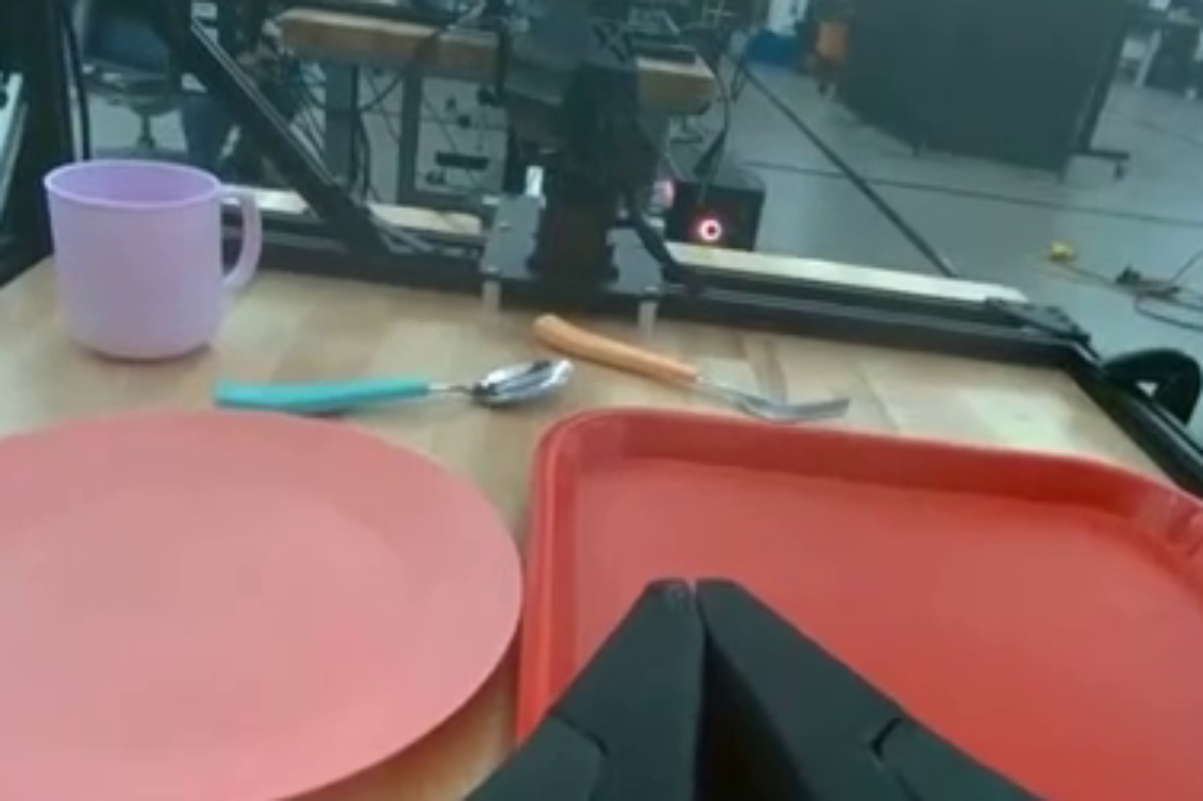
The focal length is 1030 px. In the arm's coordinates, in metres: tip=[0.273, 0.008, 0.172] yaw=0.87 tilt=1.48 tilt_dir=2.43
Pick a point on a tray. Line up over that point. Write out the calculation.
Tray: at (1073, 617)
Going straight down, the gripper lands: below the image
Offset right in the image ~ 0.227 m
Offset up in the image ~ 0.294 m
Image right, in the arm's axes = (cos(yaw), sin(yaw)) = (cos(0.87), sin(0.87)) = (0.645, 0.764)
Image up, in the arm's axes = (-sin(yaw), cos(yaw)) = (-0.764, 0.645)
Move = offset right * image right + offset up * image up = 0.227 * (0.645, 0.764) + 0.294 * (-0.764, 0.645) = (-0.078, 0.363) m
Goal = tip + move = (0.273, 0.008) + (-0.078, 0.363) = (0.195, 0.371) m
Distance to move = sqrt((-0.078)**2 + 0.363**2) = 0.371 m
Lined up already (within 0.02 m)? 0.371 >= 0.02, so no
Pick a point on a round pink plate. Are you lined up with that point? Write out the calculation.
Round pink plate: at (164, 607)
Going straight down, the gripper lands: below the image
Offset right in the image ~ -0.149 m
Offset up in the image ~ 0.229 m
Image right, in the arm's axes = (cos(yaw), sin(yaw)) = (cos(0.87), sin(0.87)) = (0.645, 0.764)
Image up, in the arm's axes = (-sin(yaw), cos(yaw)) = (-0.764, 0.645)
Move = offset right * image right + offset up * image up = -0.149 * (0.645, 0.764) + 0.229 * (-0.764, 0.645) = (-0.271, 0.034) m
Goal = tip + move = (0.273, 0.008) + (-0.271, 0.034) = (0.002, 0.042) m
Distance to move = sqrt((-0.271)**2 + 0.034**2) = 0.273 m
Lined up (within 0.02 m)? 0.273 >= 0.02, so no
